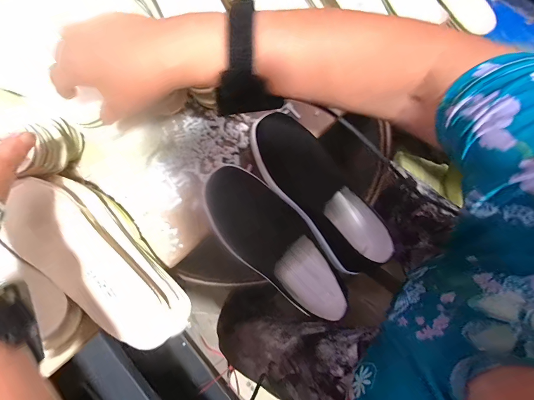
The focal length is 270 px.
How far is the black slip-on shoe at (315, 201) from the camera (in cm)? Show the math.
Edges: (260, 118), (378, 265)
Real size across the line of sight ≈ 26.9 cm
Size in the image = √((378 - 260)² + (265 - 118)²) = 189 px
Distance from the camera = focal length · real size / size in the image = 270 · 26.9 / 189 = 38.4 cm
